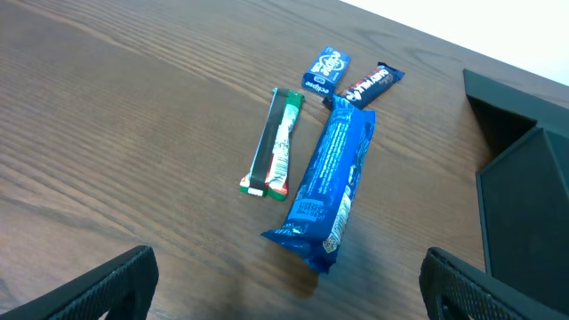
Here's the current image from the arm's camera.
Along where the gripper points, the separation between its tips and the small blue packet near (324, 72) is 280 millimeters.
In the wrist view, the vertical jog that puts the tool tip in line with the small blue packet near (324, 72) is 16 millimeters up.
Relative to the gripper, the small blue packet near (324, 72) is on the right.
